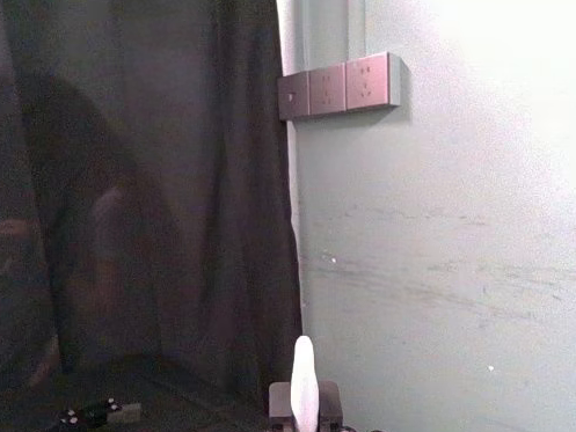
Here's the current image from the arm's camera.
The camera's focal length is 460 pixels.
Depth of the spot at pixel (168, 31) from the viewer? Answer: 882 mm
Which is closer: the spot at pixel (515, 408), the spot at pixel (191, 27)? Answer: the spot at pixel (515, 408)
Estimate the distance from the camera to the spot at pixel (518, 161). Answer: 700 mm
